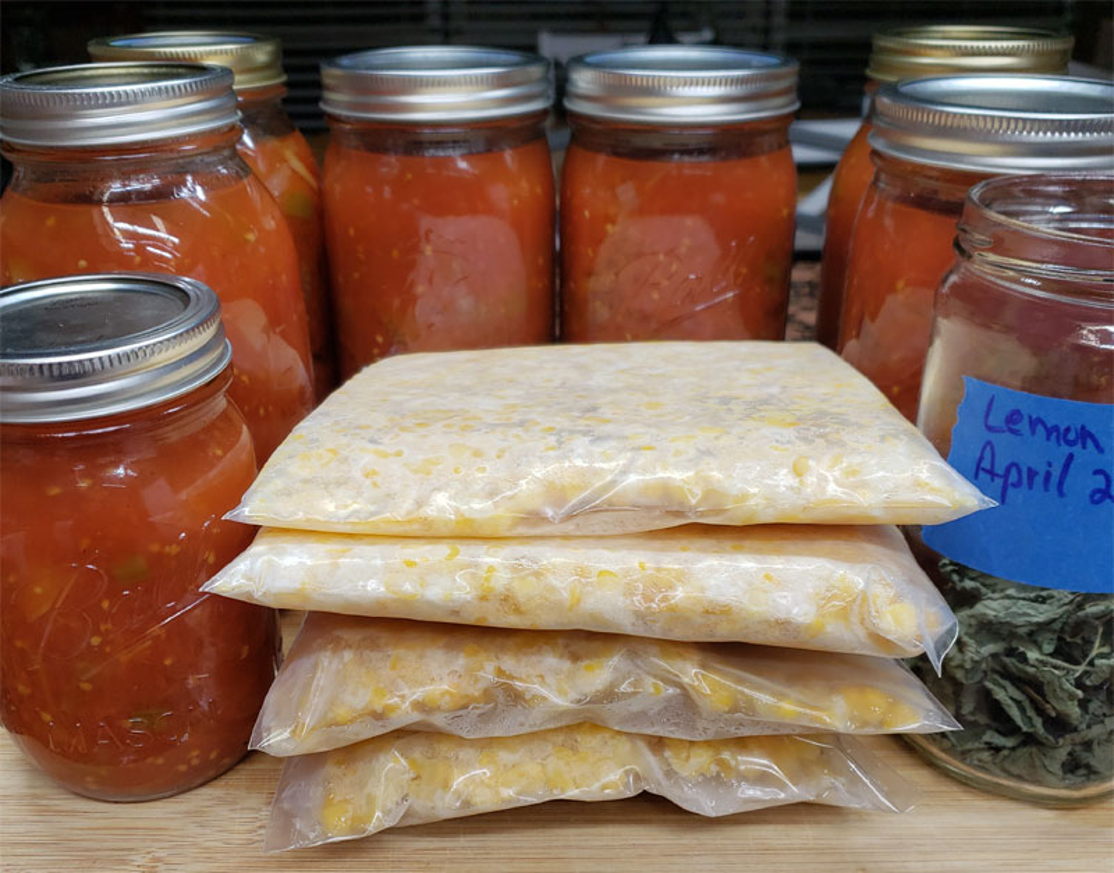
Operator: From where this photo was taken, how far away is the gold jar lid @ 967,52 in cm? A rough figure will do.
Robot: 59 cm, roughly.
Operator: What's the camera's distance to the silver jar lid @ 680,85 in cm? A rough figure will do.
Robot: Depth: 55 cm.
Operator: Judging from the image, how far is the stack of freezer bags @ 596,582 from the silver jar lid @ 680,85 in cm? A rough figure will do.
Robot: Around 20 cm, point to point.
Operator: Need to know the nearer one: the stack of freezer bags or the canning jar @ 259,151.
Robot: The stack of freezer bags.
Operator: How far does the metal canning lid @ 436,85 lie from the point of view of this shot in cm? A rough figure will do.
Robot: 55 cm.
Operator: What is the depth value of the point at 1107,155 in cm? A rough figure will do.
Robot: The point at 1107,155 sits about 49 cm away.
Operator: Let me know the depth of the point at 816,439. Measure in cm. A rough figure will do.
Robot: Around 44 cm.
